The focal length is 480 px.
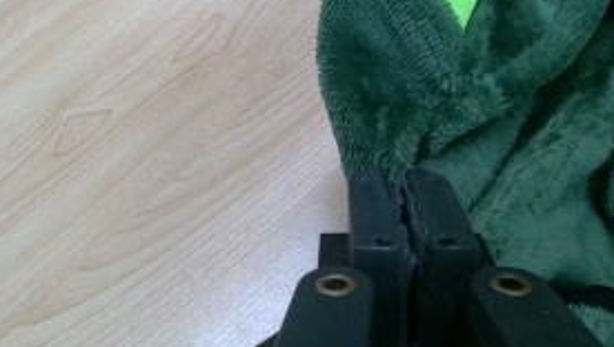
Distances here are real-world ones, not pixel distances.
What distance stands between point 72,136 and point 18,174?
2.8cm

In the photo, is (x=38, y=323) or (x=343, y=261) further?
(x=38, y=323)

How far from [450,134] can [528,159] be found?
0.079 feet

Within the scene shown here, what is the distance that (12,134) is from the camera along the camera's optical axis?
0.23 meters

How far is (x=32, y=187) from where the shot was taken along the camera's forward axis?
8.80 inches

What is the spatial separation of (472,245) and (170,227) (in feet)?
0.53

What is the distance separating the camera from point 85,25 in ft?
0.84

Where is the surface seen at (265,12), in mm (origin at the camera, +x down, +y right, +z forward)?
(-83, -21, 252)

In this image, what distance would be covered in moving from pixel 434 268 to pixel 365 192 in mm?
23

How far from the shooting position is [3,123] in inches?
9.33

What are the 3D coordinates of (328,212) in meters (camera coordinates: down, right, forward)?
(0.017, 0.010, 0.211)

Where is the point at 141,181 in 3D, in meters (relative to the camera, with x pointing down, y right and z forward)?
(0.004, -0.074, 0.221)

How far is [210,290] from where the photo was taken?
7.94 inches

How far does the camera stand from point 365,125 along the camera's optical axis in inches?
4.55

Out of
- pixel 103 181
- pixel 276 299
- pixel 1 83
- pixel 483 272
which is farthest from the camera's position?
pixel 1 83

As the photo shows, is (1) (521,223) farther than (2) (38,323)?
No

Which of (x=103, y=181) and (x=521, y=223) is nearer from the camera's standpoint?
(x=521, y=223)

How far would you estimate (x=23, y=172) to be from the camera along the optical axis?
227 millimetres

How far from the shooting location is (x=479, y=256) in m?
0.07

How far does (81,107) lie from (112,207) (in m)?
0.06

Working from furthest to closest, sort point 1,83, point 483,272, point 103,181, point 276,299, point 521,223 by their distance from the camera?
point 1,83, point 103,181, point 276,299, point 521,223, point 483,272

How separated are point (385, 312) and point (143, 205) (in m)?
0.16

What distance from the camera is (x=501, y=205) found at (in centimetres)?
11.0
